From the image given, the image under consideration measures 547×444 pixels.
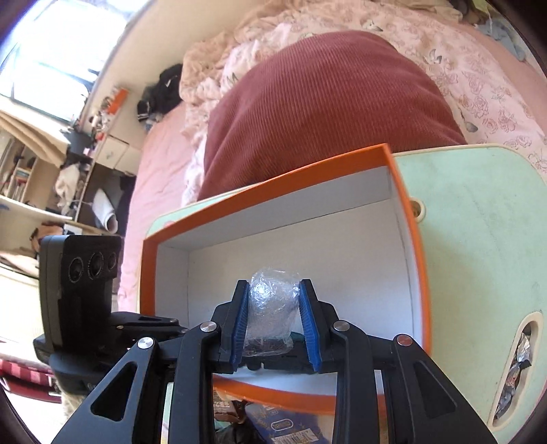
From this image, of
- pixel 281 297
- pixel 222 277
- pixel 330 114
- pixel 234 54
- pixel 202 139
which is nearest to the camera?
pixel 281 297

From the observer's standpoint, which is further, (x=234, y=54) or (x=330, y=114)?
(x=234, y=54)

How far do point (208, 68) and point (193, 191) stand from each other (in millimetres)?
727

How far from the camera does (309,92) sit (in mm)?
165

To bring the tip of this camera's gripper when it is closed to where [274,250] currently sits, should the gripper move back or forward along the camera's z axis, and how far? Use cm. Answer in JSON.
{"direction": "forward", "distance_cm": 6.1}

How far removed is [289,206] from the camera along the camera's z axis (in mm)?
163

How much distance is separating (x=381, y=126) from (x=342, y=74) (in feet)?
0.220

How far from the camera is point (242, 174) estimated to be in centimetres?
22.5

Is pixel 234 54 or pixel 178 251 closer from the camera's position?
pixel 178 251

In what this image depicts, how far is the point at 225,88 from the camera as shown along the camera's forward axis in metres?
0.347

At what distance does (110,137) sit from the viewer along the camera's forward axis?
87.8cm

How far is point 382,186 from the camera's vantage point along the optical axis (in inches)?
5.24

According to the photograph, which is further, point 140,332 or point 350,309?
point 350,309

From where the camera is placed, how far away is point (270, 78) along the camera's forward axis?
19.0cm

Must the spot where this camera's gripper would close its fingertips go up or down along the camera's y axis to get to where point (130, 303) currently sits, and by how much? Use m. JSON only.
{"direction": "down", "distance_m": 0.268}

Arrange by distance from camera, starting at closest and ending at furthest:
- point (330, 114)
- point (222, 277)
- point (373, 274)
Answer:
point (373, 274) < point (330, 114) < point (222, 277)

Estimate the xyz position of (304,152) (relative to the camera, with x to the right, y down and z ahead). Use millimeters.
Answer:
(28, -73, 182)

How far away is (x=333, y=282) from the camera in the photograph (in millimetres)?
154

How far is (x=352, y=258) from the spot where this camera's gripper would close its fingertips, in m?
0.065

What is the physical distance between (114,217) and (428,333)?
1775 millimetres

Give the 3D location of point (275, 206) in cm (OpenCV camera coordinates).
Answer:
(0.2, -2.1, 16.3)

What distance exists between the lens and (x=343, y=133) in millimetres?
161

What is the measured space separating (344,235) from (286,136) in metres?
0.106

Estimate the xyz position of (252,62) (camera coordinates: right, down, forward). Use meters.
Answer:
(-0.034, -0.284, 0.266)

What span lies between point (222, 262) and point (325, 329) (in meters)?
0.166

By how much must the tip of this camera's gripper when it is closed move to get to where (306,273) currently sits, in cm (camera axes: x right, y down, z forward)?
(2.6, -0.3, 3.9)

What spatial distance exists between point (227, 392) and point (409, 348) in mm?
116
